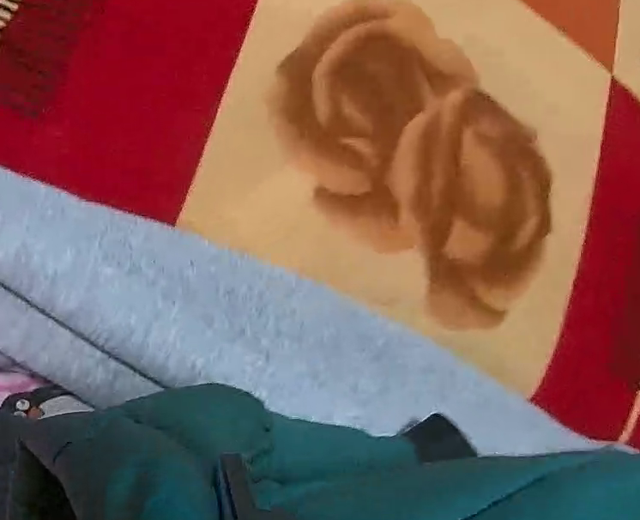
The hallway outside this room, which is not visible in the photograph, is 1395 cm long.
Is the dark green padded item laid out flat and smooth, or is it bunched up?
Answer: Bunched up
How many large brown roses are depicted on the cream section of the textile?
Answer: Two roses
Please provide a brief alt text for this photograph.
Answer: A dark green padded item lies beside a light blue fabric and a red and cream textile with a floral design.
the depth at the spot at pixel (86,50)?
Answer: Seen from the camera, the spot at pixel (86,50) lies at a depth of 9.9 inches.
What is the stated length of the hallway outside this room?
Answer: The hallway is stated to be 1395 cm long.
